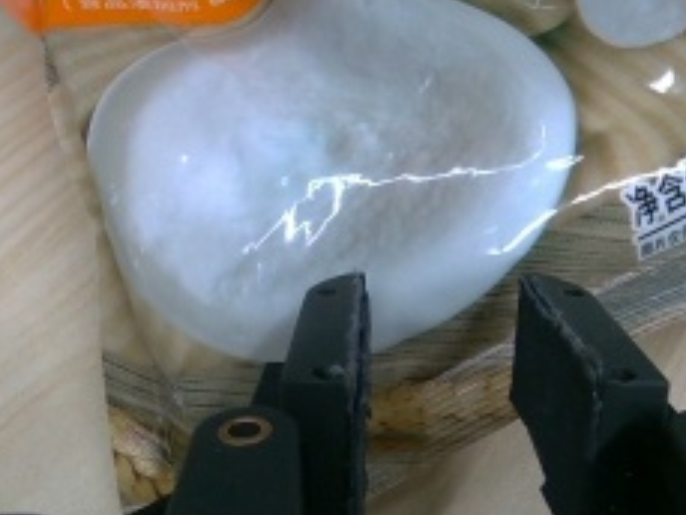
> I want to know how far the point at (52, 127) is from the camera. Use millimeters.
170 mm
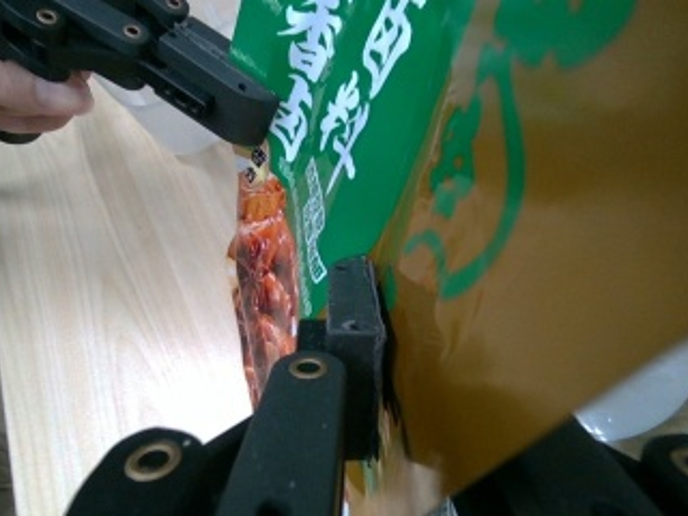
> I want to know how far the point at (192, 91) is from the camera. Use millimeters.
147 mm
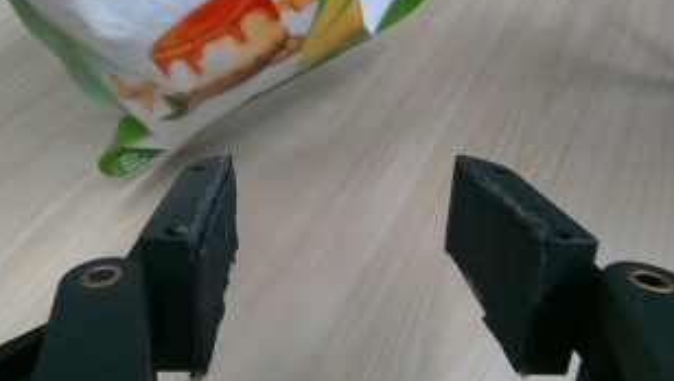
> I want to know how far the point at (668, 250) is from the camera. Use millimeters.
205 mm
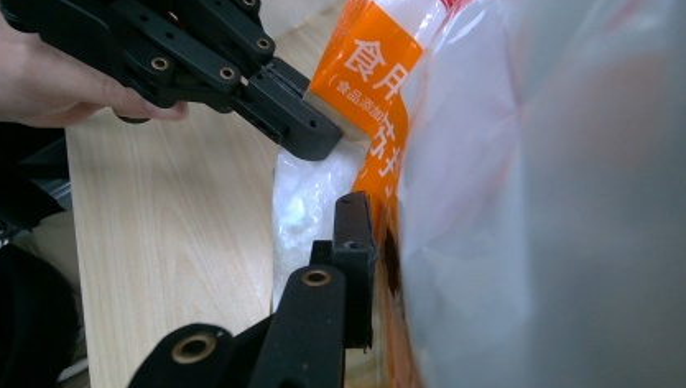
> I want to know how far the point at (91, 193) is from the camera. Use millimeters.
271 mm
